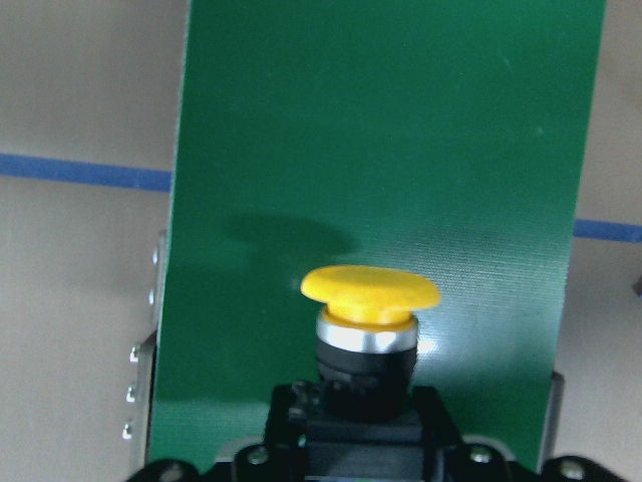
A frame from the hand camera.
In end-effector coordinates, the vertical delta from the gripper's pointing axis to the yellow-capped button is 4.5 cm up.
